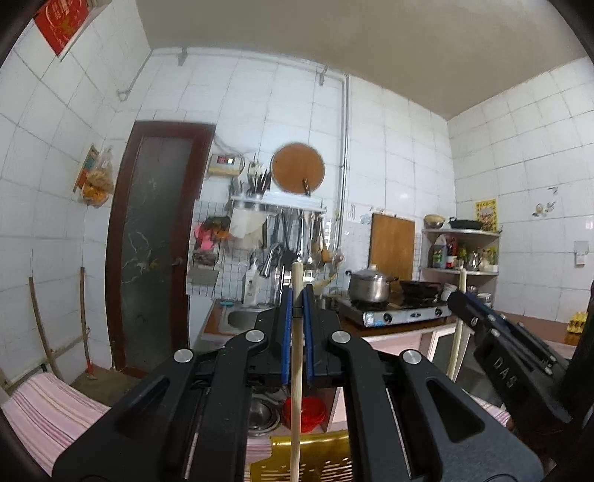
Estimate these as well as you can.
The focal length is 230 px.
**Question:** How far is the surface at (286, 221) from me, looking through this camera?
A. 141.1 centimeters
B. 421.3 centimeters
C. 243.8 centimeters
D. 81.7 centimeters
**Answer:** A

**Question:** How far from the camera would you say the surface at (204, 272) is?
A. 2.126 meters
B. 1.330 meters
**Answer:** B

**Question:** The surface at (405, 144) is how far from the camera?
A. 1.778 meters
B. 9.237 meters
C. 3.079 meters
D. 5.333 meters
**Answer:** A

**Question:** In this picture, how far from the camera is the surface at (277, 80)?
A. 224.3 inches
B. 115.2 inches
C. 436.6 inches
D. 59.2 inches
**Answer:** D

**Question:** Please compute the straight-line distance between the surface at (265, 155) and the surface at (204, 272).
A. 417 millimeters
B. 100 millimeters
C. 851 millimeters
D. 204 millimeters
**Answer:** C

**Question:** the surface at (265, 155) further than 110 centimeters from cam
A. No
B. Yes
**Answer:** B

